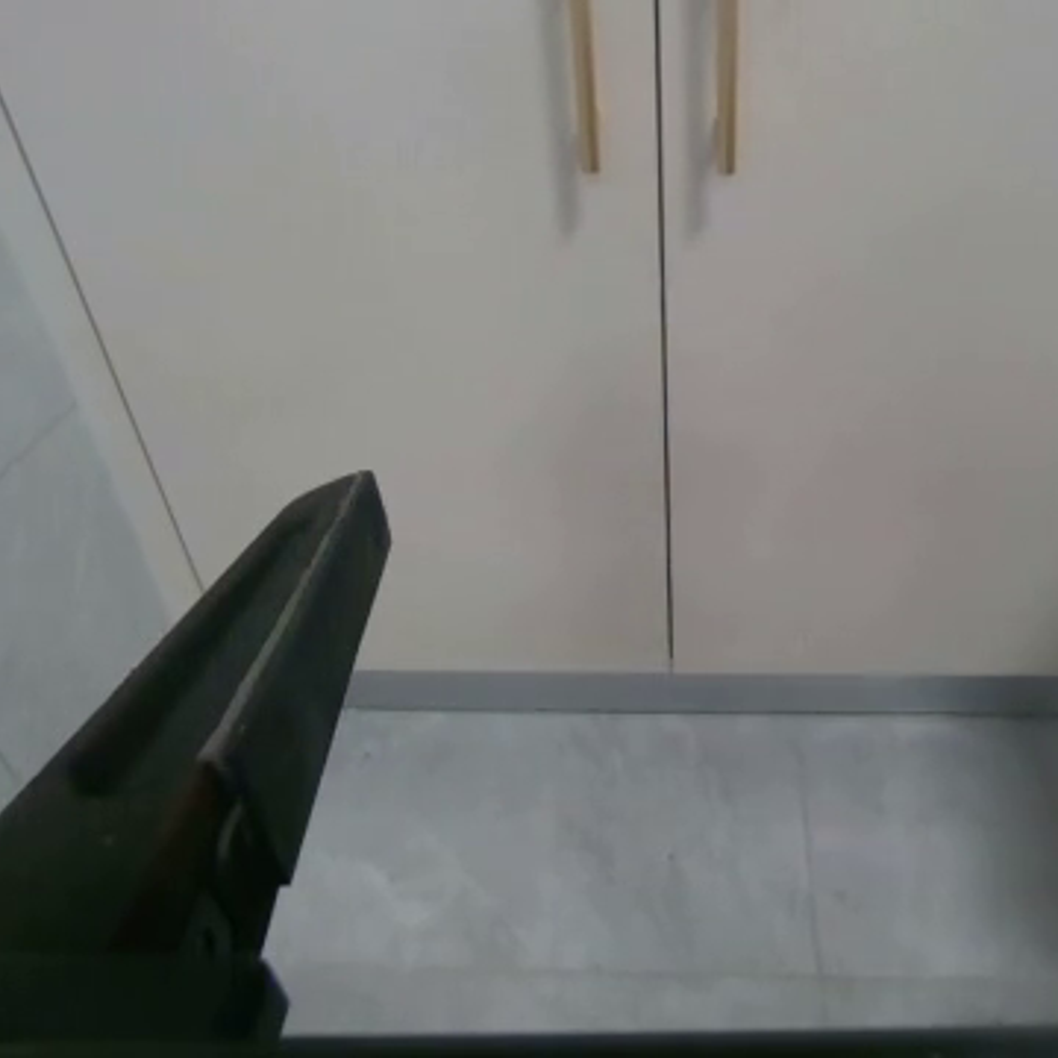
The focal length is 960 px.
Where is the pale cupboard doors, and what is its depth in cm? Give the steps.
Position in the image: (650, 324)
Edges: (101, 335), (662, 335)
Size in the image = 662 − 101 = 561 px
Physical size ≈ 39.8 cm
Distance = focal length × physical size / size in the image = 960 × 39.8 / 561 = 68.1 cm
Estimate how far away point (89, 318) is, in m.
0.671
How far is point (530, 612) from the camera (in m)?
0.849
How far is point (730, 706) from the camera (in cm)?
99.6
